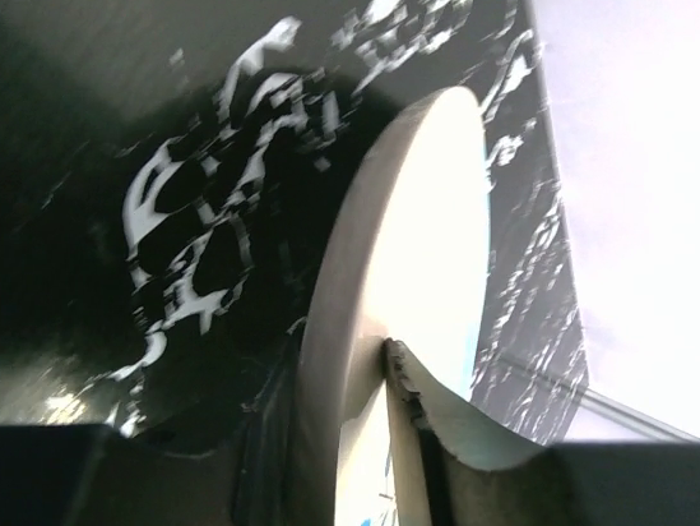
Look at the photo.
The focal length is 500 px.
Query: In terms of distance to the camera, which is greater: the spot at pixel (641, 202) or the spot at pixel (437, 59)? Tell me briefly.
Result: That would be the spot at pixel (641, 202).
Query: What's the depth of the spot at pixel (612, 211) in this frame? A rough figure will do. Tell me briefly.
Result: Roughly 38 cm.
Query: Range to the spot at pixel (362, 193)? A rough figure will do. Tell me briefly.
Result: Approximately 11 cm.
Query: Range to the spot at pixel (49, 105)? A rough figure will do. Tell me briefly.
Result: Approximately 11 cm.
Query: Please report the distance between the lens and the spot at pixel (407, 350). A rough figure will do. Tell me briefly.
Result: It's roughly 12 cm from the lens.
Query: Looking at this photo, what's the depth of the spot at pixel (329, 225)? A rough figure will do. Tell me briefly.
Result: 19 cm from the camera.
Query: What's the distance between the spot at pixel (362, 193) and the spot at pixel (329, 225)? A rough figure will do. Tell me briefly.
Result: About 8 cm.
